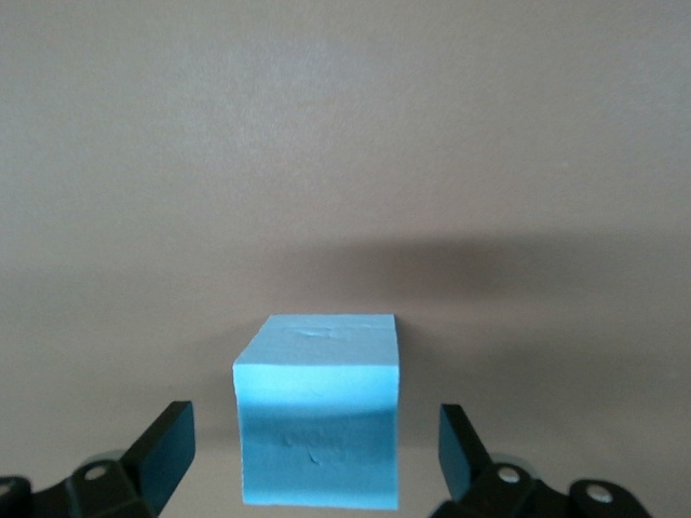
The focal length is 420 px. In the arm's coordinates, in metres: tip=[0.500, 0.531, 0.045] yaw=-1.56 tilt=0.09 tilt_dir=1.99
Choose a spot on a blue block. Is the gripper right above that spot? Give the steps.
Blue block: at (321, 433)
Spot straight below the gripper: (320, 412)
Error right in the picture ≈ 0.002 m
Error up in the picture ≈ -0.001 m
Picture right, in the arm's axes = (cos(yaw), sin(yaw)) = (cos(-1.56), sin(-1.56)) = (0.011, -1.000)
Picture up, in the arm's axes = (-sin(yaw), cos(yaw)) = (1.000, 0.011)
Move = error right * picture right + error up * picture up = 0.002 * (0.011, -1.000) + (-0.001) * (1.000, 0.011) = (-0.001, -0.002) m
New position = tip + move = (0.500, 0.531) + (-0.001, -0.002) = (0.499, 0.529) m
Distance to move = sqrt((-0.001)^2 + (-0.002)^2) = 0.002 m
Lined up (within 0.02 m)? 0.002 < 0.02, so yes
